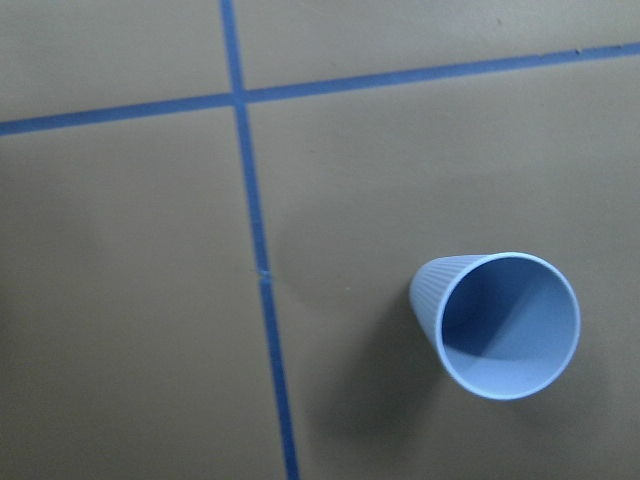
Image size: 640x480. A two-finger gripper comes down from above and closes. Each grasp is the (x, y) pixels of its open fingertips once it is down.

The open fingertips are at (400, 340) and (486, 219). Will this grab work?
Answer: No

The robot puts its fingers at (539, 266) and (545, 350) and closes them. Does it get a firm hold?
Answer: No

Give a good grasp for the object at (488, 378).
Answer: [[419, 362], [493, 234]]

